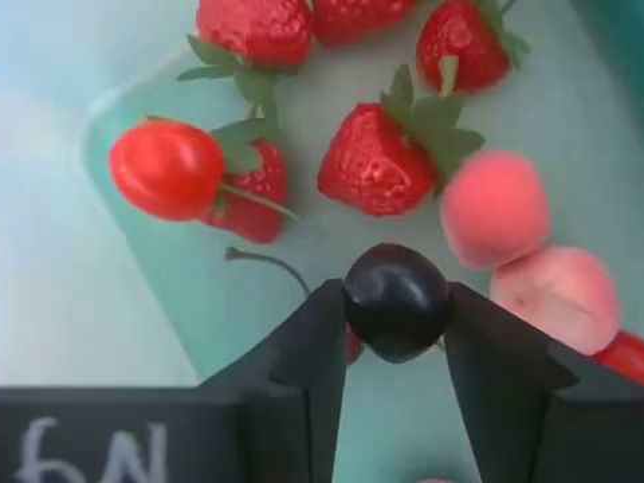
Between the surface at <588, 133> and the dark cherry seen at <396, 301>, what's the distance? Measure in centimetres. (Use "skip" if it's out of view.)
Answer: 8.6 centimetres
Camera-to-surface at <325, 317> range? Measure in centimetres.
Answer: 8.4 centimetres
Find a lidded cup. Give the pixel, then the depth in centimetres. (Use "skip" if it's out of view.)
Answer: skip
